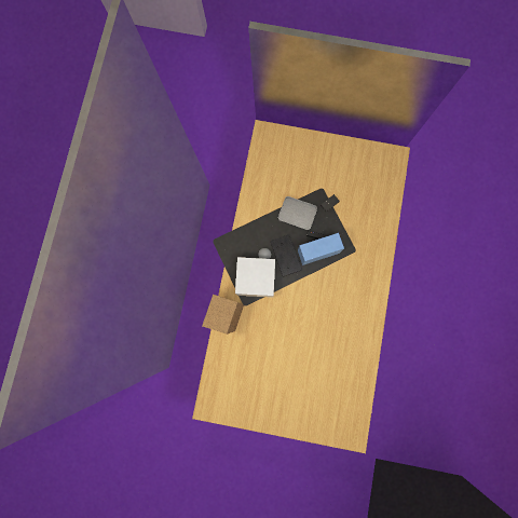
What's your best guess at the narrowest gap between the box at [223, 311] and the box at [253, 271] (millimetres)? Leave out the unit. 24
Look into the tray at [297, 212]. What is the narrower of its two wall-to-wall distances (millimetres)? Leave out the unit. 87
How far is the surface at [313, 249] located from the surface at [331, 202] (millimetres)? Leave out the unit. 210
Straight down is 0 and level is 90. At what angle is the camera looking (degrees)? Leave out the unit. 9
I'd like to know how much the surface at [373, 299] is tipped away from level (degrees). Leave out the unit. 0
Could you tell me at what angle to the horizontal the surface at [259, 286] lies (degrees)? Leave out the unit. 0
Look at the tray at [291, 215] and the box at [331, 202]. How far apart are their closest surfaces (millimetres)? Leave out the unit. 17
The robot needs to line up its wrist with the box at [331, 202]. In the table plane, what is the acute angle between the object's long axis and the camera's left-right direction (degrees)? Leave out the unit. 38
